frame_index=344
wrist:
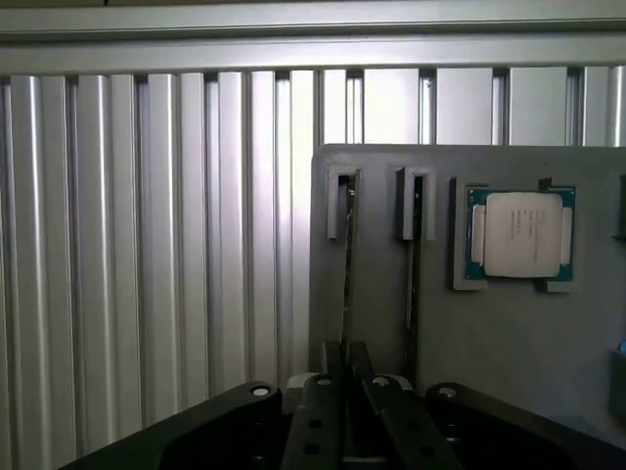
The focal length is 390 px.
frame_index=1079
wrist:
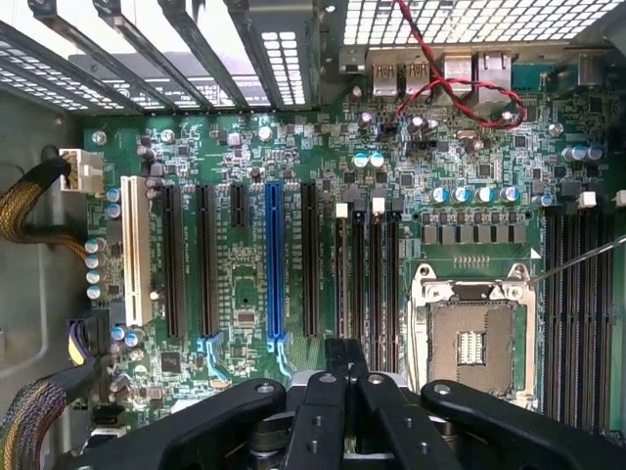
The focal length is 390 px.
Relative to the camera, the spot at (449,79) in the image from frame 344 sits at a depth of 209 mm.
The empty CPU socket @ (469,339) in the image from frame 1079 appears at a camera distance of 229 mm.
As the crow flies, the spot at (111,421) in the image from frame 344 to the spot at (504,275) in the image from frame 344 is 234 mm.
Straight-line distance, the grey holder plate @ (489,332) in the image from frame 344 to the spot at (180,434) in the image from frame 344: 174 mm.
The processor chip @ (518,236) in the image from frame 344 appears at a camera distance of 188 mm.
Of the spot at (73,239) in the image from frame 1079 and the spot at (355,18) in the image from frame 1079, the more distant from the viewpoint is the spot at (73,239) in the image from frame 1079.
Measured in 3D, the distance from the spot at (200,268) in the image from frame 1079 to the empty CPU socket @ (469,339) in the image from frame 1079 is 166 mm.
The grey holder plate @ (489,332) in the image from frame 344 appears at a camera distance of 204 mm.
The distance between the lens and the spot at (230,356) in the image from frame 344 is 220 mm.
